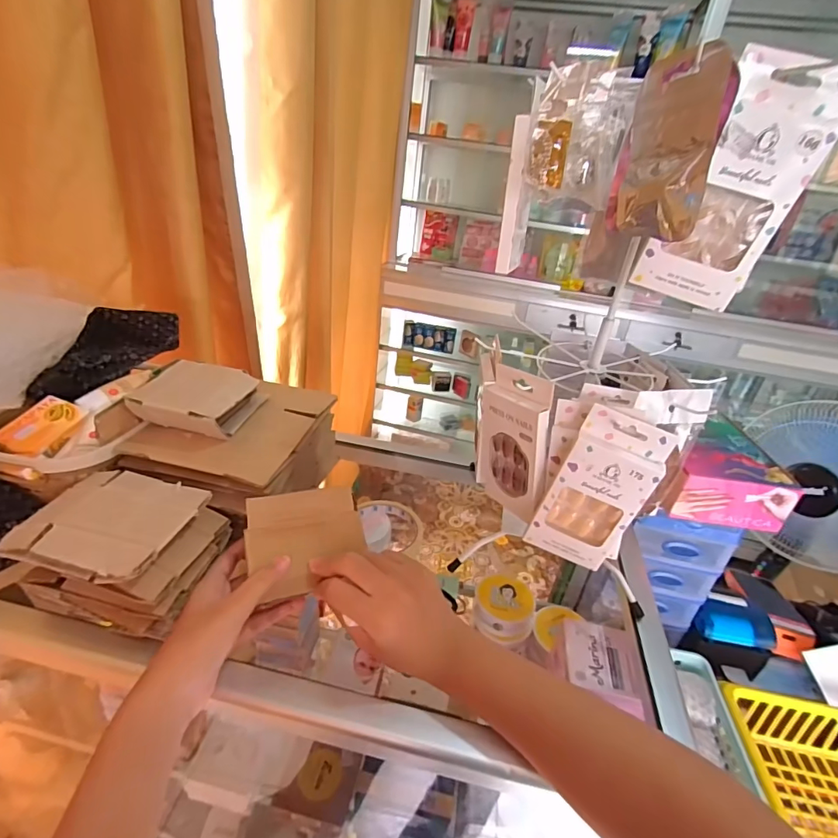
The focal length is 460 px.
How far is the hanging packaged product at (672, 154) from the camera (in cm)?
27.8
